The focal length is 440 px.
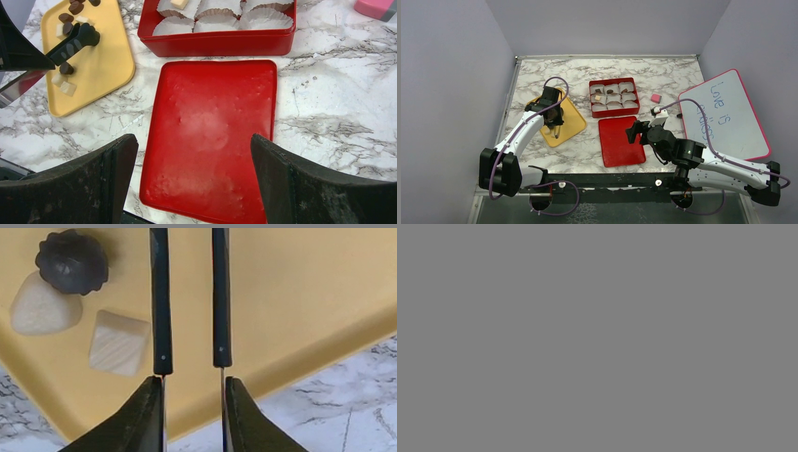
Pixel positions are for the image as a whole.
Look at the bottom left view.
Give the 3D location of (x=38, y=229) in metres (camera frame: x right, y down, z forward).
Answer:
(-0.072, -0.050, 0.200)

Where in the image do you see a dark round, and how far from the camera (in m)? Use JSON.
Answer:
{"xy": [72, 263], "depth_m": 0.185}

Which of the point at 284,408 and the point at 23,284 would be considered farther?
the point at 284,408

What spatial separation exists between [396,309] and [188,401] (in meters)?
0.12

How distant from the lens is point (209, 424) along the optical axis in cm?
23.4

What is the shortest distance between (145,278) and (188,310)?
0.086ft

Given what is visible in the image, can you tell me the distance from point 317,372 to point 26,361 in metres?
0.15

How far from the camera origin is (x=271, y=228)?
0.20m

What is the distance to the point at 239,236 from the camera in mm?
206

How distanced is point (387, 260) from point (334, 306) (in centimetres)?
3.4

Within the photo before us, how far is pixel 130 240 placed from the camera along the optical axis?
20.4cm

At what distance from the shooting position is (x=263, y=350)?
231 mm

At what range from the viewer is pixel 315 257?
21.1cm

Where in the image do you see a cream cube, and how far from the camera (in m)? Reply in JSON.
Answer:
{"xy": [119, 342], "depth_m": 0.208}

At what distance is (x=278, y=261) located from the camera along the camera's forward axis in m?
0.21

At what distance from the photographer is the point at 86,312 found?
0.715 feet

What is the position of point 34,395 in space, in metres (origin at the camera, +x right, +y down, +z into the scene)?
(-0.082, 0.028, 0.225)

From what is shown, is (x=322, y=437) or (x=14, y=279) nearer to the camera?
(x=14, y=279)

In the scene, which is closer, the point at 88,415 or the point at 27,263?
the point at 27,263
